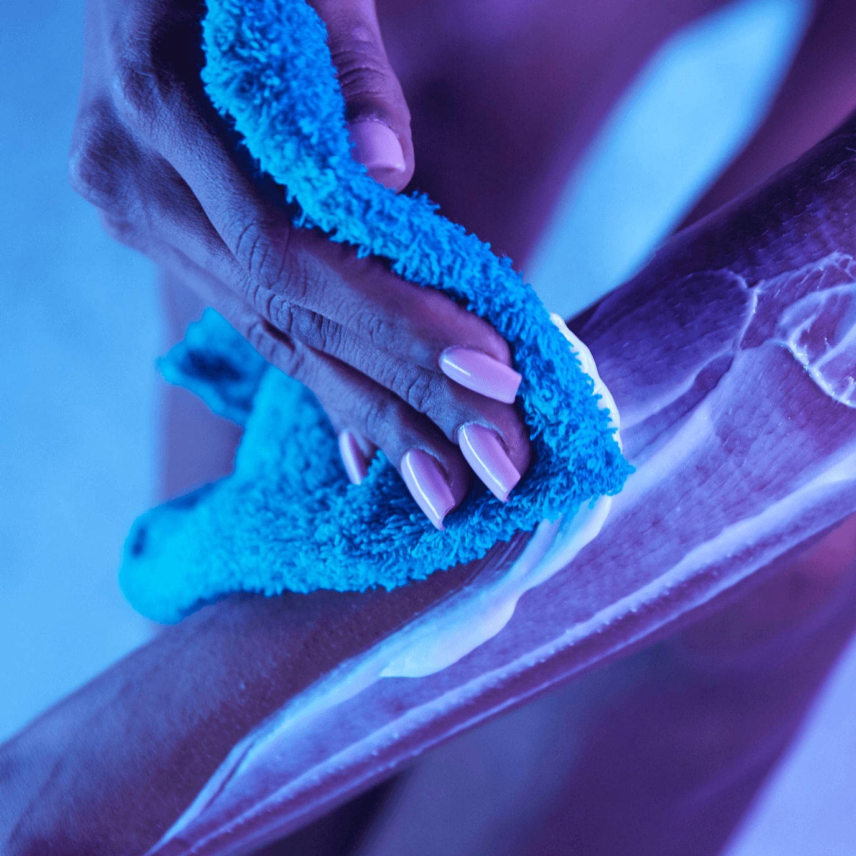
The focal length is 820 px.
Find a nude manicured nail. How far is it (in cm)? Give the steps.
Pixel: (427, 485)
Opposite edges: (410, 450), (443, 527)
Size in the image = √((443 - 410)² + (527 - 450)²) = 84 px
Actual size ≈ 1.6 cm
Depth = focal length · actual size / size in the image = 820 · 1.6 / 84 = 15.6 cm
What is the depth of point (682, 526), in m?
0.181
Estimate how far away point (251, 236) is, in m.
0.142
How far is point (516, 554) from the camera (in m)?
0.176
